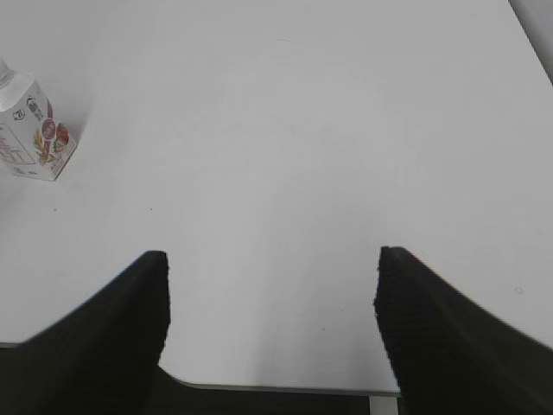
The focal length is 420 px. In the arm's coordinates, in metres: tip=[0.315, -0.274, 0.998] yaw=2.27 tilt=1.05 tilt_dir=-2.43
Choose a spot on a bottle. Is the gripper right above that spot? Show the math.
Bottle: at (37, 146)
Going straight down, the gripper lands at: (278, 413)
Offset right in the picture ≈ -0.224 m
Offset up in the picture ≈ 0.229 m
Picture right, in the arm's axes = (cos(yaw), sin(yaw)) = (cos(2.27), sin(2.27)) = (-0.644, 0.765)
Picture up, in the arm's axes = (-sin(yaw), cos(yaw)) = (-0.765, -0.644)
Move = offset right × picture right + offset up × picture up = -0.224 × (-0.644, 0.765) + 0.229 × (-0.765, -0.644) = (-0.031, -0.319) m
Goal = tip + move = (0.315, -0.274) + (-0.031, -0.319) = (0.284, -0.593) m
Distance to move = √((-0.031)² + (-0.319)²) = 0.321 m
Lined up (within 0.02 m)? 0.321 ≥ 0.02, so no
